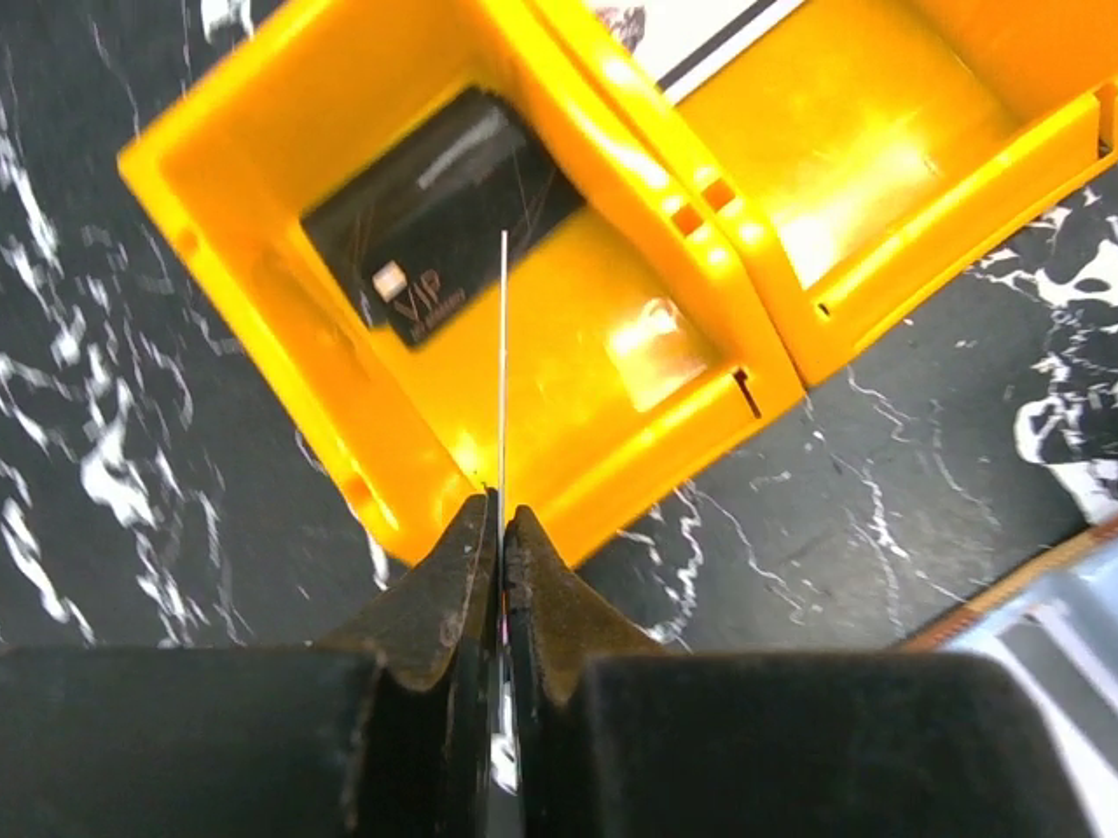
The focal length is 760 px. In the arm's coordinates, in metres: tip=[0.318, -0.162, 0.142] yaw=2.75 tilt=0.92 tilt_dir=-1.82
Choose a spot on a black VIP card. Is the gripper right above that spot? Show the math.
Black VIP card: at (467, 182)
Spot straight below the gripper: (568, 485)
Gap right in the picture ≈ -0.036 m
Gap up in the picture ≈ 0.109 m
Picture right, in the arm's axes = (cos(yaw), sin(yaw)) = (cos(2.75), sin(2.75)) = (-0.924, 0.382)
Picture up, in the arm's axes = (-sin(yaw), cos(yaw)) = (-0.382, -0.924)
Move = gap right × picture right + gap up × picture up = -0.036 × (-0.924, 0.382) + 0.109 × (-0.382, -0.924) = (-0.008, -0.114) m
Target = tip + move = (0.318, -0.162) + (-0.008, -0.114) = (0.310, -0.276) m
Distance to move = √((-0.008)² + (-0.114)²) = 0.114 m
Lined up (within 0.02 m)? 0.114 ≥ 0.02, so no
